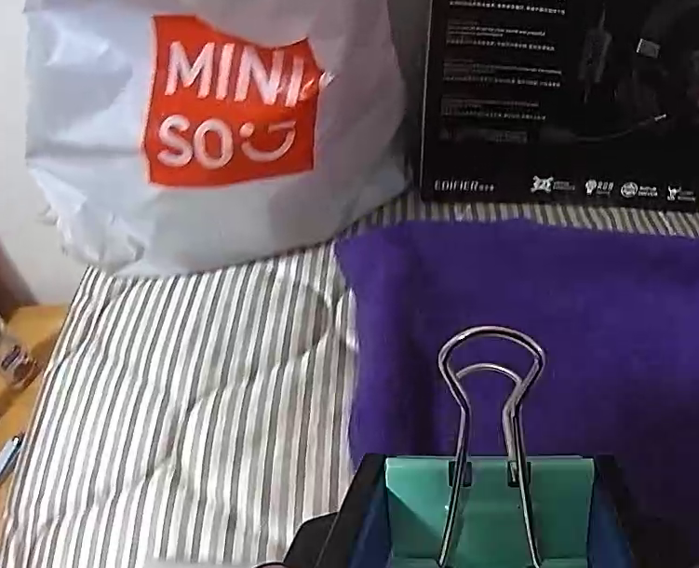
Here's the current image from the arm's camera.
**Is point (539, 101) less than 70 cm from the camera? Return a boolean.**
true

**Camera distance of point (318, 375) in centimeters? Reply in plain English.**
From the viewpoint of this photo, point (318, 375) is 29.1 cm away.

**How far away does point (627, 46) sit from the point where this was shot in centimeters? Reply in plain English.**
Point (627, 46) has a depth from the camera of 28.2 cm.

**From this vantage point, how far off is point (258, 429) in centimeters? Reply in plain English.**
Along the camera's viewing axis, point (258, 429) is 27.1 cm out.

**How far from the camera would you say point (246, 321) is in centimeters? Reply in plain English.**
The range from the camera to point (246, 321) is 32.2 cm.

